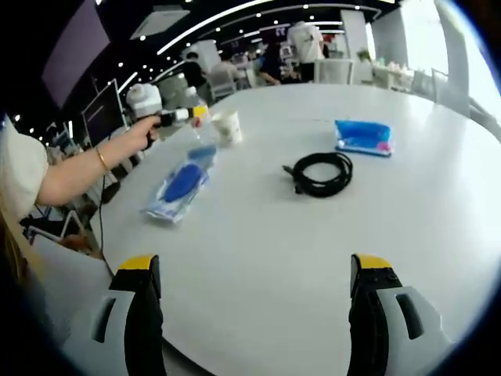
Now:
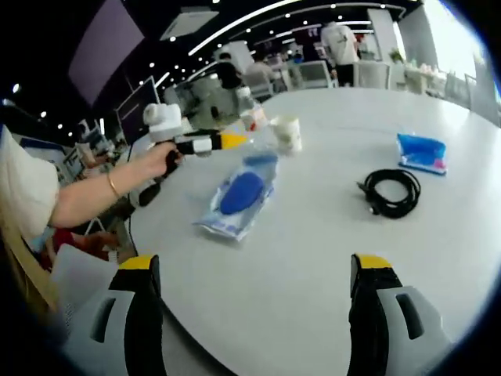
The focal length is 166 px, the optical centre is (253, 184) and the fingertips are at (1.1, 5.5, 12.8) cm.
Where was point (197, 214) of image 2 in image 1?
[145, 203]
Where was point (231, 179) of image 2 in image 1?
[176, 172]
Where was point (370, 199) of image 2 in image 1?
[296, 180]
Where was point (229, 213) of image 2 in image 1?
[171, 200]
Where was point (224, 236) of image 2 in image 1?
[163, 219]
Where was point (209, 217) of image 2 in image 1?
[154, 204]
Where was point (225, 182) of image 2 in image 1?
[171, 175]
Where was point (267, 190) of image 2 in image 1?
[202, 178]
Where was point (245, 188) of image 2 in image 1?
[186, 178]
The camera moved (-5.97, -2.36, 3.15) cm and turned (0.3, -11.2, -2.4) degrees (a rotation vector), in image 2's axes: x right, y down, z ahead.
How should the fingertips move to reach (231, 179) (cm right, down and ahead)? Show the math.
In image 1: (176, 172)
Lens distortion: too large to triangulate
Depth ≈ 37.0 cm
Right of the camera = (x - centre x) * depth / focal length = (231 - 253) * 37.0 / 166 = -4.9 cm
Down from the camera = (y - centre y) * depth / focal length = (179 - 184) * 37.0 / 166 = -1.1 cm
From the fingertips = (right, down, depth) - fingertips = (-4.9, -1.1, 37.0) - (1.1, 5.5, 12.8) = (-6.0, -6.6, 24.2) cm
If I closed now, would that point be between the fingertips? no
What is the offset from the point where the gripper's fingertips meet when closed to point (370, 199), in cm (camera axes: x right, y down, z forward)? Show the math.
In image 1: (296, 180)
Lens distortion: too large to triangulate
Depth ≈ 20.4 cm
Right of the camera ≈ 17.5 cm
Down from the camera ≈ 2.2 cm
From the fingertips = (right, down, depth) - fingertips = (17.5, 2.2, 20.4) - (1.1, 5.5, 12.8) = (16.4, -3.3, 7.6) cm
If I closed now, would that point be between the fingertips? no
